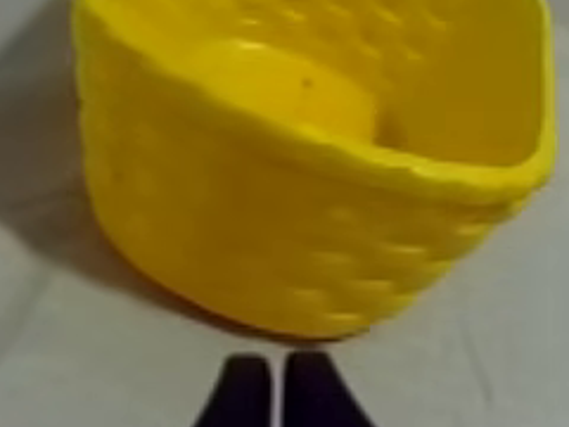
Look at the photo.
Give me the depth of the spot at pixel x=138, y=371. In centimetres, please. 34.9 cm
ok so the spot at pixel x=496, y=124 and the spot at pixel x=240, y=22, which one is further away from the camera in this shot the spot at pixel x=240, y=22
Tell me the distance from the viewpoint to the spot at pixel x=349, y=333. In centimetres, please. 39.2 cm
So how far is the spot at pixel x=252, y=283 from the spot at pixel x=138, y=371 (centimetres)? 5.6 cm
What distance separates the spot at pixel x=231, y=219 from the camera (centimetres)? 33.3 cm
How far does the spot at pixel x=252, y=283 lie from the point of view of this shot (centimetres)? 35.6 cm
